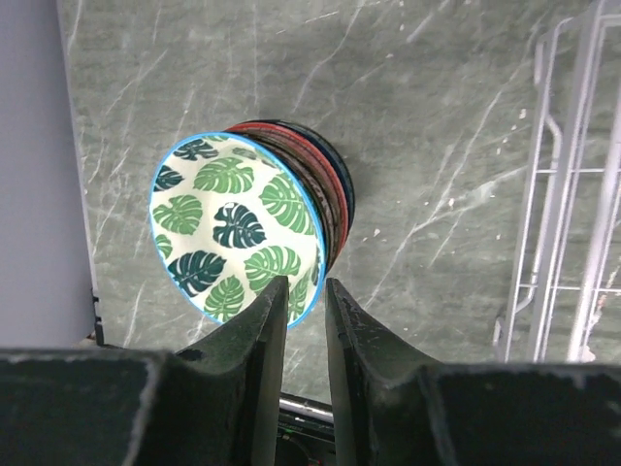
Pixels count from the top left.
pixel column 521, row 61 range from camera (centimeters): 26.9
pixel column 137, row 267 / pixel column 343, row 261 distance (centimeters): 23.3
farther of pixel column 90, row 85 and pixel column 487, row 113: pixel column 90, row 85
est. distance pixel column 375, row 329 to pixel column 90, row 85 (centimeters): 38.5
